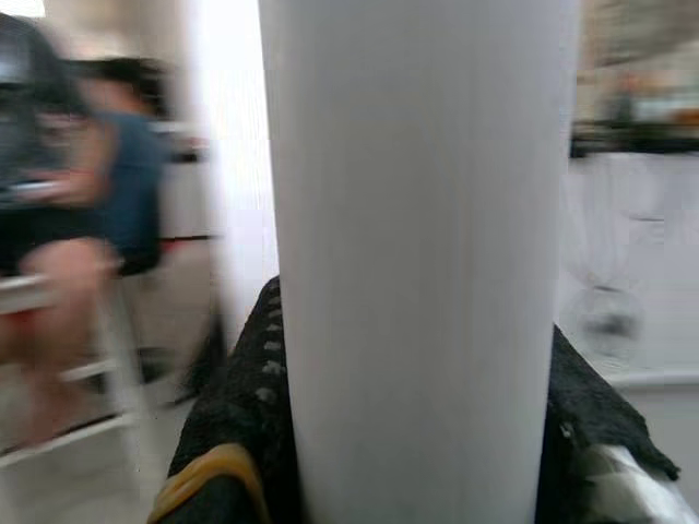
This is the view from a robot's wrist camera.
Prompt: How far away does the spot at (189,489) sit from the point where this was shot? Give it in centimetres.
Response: 5.4cm

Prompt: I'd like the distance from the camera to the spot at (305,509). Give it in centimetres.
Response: 6.1cm

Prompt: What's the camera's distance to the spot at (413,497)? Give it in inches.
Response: 2.2in

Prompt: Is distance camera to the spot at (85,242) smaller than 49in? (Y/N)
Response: Y

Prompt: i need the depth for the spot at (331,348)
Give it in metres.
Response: 0.056m

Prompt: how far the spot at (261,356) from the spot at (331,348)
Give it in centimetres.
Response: 1.5cm

